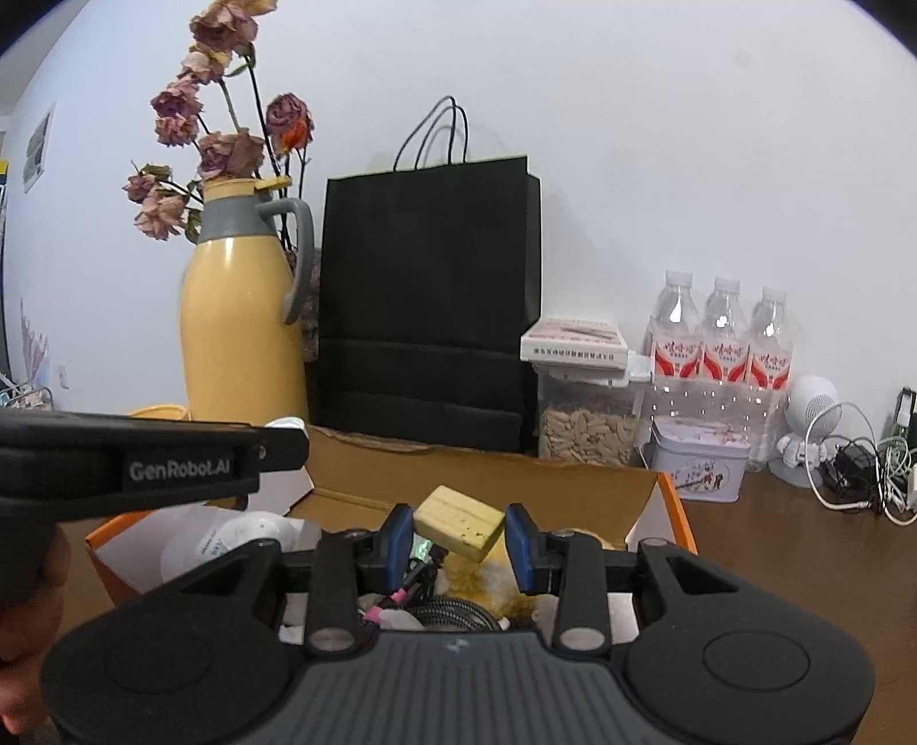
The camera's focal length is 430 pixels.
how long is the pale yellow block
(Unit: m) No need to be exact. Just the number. 0.03
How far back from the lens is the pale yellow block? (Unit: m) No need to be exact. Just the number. 0.14
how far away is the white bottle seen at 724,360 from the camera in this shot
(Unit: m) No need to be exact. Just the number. 0.41
